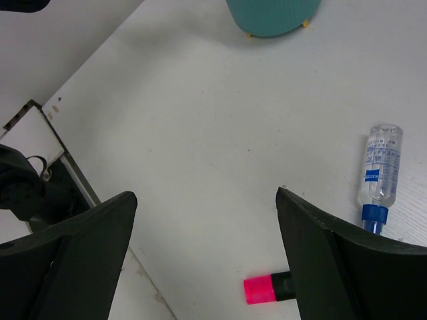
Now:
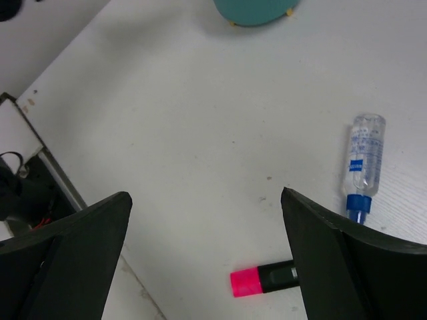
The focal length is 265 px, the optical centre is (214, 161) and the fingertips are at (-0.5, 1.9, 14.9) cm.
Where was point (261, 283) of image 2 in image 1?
[275, 291]
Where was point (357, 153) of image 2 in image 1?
[373, 163]
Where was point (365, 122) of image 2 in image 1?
[382, 132]
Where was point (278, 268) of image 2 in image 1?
[292, 276]
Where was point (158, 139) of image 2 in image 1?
[173, 145]
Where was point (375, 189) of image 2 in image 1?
[392, 199]
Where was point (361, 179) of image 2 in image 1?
[377, 189]
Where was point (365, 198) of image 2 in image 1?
[382, 208]
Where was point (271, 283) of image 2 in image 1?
[285, 291]
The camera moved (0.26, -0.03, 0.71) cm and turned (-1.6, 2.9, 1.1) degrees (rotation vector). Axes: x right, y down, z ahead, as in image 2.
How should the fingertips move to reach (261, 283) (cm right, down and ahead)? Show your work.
Match in image 1: (275, 291)
Lens distortion: small
Corrected for the turn = (275, 291) rotated by (1.6, -2.9, -1.1) degrees = (263, 280)
Shift in y = 280 - 283 = -3 px, too small to triangulate
Estimated depth ≈ 27.2 cm
Right of the camera = (x - centre x) × depth / focal length = (261 - 214) × 27.2 / 265 = 4.8 cm
Down from the camera = (y - centre y) × depth / focal length = (283 - 161) × 27.2 / 265 = 12.5 cm
From the fingertips = (right, down, depth) - fingertips = (4.8, 12.5, 27.2) - (-0.5, 1.9, 14.9) = (5.3, 10.6, 12.3) cm
Would the fingertips close on that exact spot? no
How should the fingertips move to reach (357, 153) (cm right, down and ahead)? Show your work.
Match in image 1: (373, 163)
Lens distortion: small
Corrected for the turn = (373, 163) rotated by (1.6, -2.9, -1.1) degrees = (355, 153)
Shift in x = 355 - 357 = -2 px, too small to triangulate
Estimated depth ≈ 27.4 cm
Right of the camera = (x - centre x) × depth / focal length = (357 - 214) × 27.4 / 265 = 14.8 cm
Down from the camera = (y - centre y) × depth / focal length = (153 - 161) × 27.4 / 265 = -0.8 cm
From the fingertips = (right, down, depth) - fingertips = (14.8, -0.8, 27.4) - (-0.5, 1.9, 14.9) = (15.3, -2.7, 12.5) cm
Would the fingertips close on that exact spot? no
